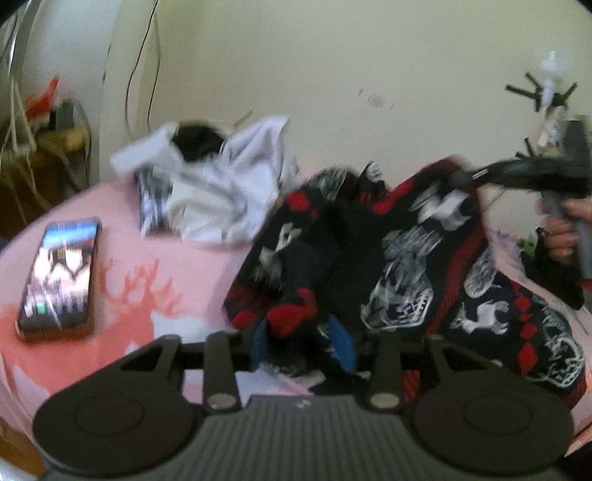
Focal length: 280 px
> the depth at the surface at (270, 103)? Round it.
22 inches
> Check whether the distance from the camera to the surface at (252, 53) is below 10 inches. Return a boolean.
false
> Estimate how far from the lens the surface at (351, 143) is. Round it.
24 inches
> is the surface at (306, 44) more distant from the lens than the surface at (192, 207)
Return a boolean.
true
> Depth ordering question: the surface at (258, 94) in front of the surface at (211, 417) relative to the camera? Return a boolean.
false
> Work out how far the surface at (252, 53) is from the surface at (258, 94). Round it.
4 inches
